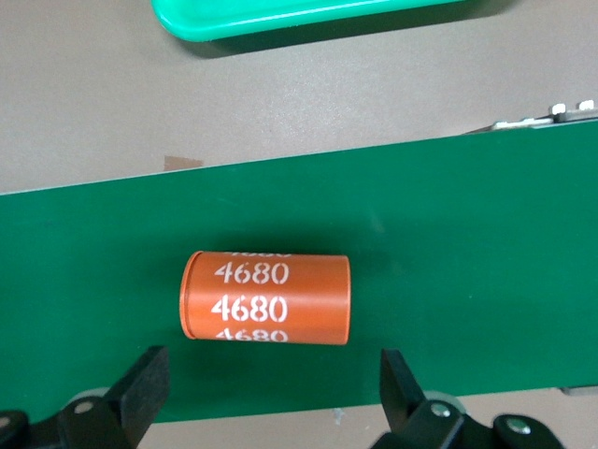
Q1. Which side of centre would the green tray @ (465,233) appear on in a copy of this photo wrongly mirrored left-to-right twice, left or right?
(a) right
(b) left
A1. a

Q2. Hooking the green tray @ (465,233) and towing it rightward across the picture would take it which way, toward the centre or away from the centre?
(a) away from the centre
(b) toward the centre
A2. a

